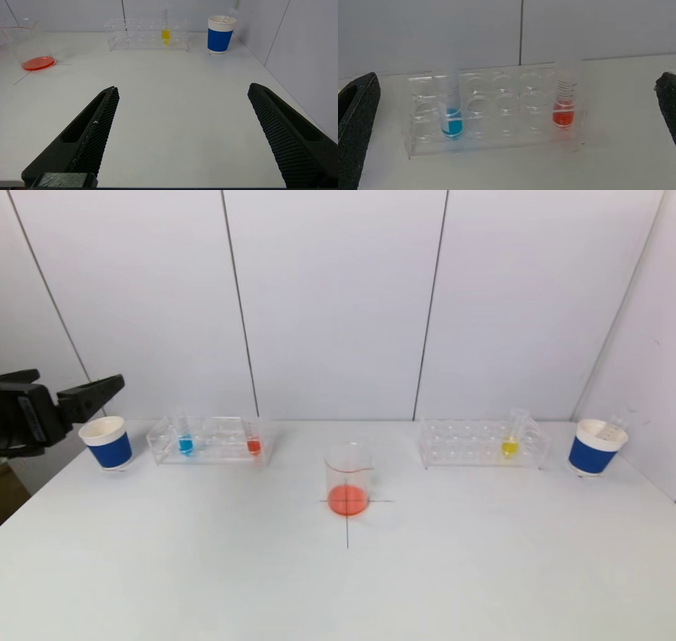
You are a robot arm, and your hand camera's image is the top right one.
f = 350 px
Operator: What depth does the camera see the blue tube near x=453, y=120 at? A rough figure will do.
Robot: Around 46cm.
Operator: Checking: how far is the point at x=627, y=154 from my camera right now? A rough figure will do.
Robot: Around 49cm.
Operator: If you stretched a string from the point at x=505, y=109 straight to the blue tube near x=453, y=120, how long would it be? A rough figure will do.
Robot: Around 10cm.
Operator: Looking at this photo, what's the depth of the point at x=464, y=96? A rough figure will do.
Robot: Around 54cm.
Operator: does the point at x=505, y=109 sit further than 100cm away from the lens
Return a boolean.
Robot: False
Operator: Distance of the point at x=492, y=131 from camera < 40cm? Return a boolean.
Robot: False
